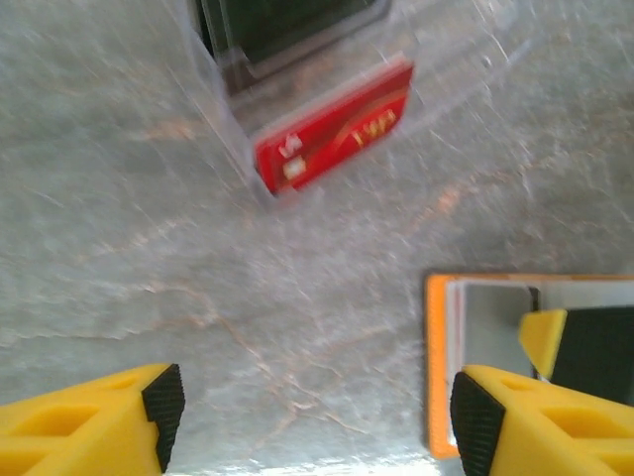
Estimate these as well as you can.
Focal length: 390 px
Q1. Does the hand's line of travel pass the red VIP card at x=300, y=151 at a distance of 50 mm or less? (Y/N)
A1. Y

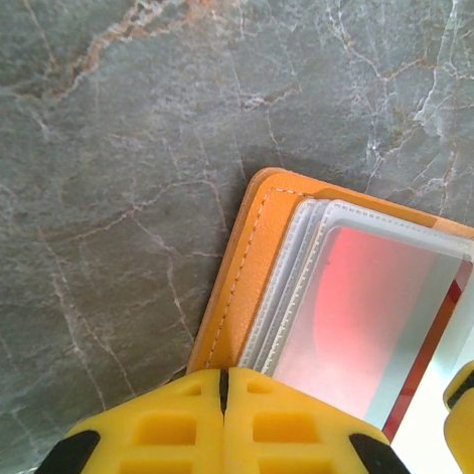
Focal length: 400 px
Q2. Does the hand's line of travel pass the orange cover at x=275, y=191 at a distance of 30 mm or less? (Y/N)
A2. N

